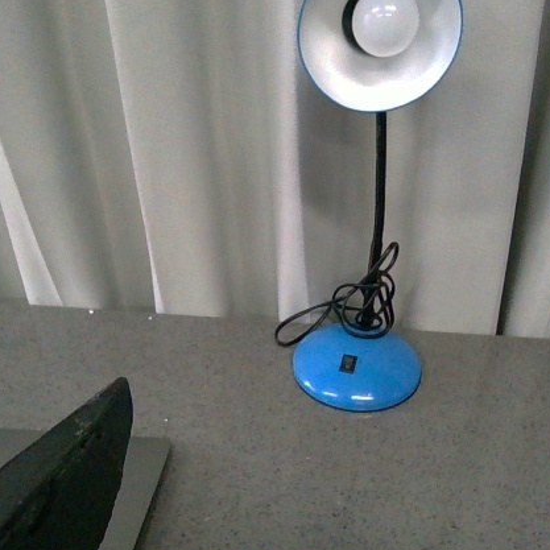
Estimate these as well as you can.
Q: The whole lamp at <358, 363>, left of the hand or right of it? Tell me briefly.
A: Right.
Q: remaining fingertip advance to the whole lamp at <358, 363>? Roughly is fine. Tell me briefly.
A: Still 0.35m.
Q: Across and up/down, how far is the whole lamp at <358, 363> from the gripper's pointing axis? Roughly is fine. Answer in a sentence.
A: Move the gripper 0.06m right and 0.28m down.
